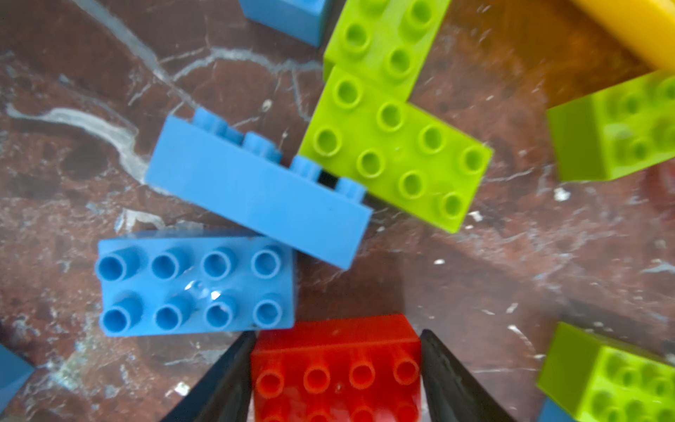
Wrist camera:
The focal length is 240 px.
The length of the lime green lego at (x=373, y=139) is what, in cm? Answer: 6.3 centimetres
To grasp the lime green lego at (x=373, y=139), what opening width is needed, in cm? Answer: 3.2 centimetres
